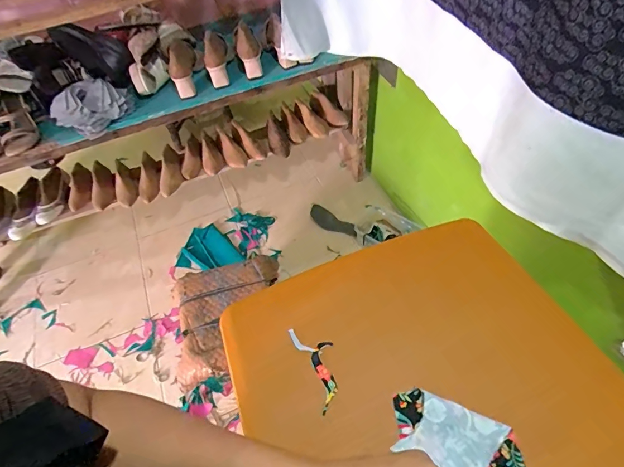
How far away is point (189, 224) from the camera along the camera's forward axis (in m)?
1.583

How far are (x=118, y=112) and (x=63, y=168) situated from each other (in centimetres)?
55.7

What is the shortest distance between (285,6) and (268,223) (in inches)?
30.12

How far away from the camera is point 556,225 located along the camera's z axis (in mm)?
736

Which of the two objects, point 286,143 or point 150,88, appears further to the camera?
point 286,143

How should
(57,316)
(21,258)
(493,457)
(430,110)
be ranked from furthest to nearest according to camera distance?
1. (21,258)
2. (57,316)
3. (430,110)
4. (493,457)

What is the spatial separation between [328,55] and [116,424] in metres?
1.088

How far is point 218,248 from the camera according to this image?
153.7 cm

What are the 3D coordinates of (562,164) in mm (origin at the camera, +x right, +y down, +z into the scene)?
(431, -118, 665)

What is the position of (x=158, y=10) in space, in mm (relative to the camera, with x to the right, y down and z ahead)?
(-431, -627, 1086)

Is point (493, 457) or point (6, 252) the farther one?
point (6, 252)

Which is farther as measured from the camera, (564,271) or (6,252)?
(6,252)

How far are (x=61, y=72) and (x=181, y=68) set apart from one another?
352mm

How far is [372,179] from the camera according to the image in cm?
157.4

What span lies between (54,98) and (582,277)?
1358mm

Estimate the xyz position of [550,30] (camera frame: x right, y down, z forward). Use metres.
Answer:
(0.364, -0.311, 0.592)

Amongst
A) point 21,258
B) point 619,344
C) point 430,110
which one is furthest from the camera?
point 21,258

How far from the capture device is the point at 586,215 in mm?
683

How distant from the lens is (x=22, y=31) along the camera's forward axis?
3.096ft

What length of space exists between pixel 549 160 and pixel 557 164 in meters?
0.015

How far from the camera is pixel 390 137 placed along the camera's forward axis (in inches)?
55.75

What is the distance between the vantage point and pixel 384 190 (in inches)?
60.42

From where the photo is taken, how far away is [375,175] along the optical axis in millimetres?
1551
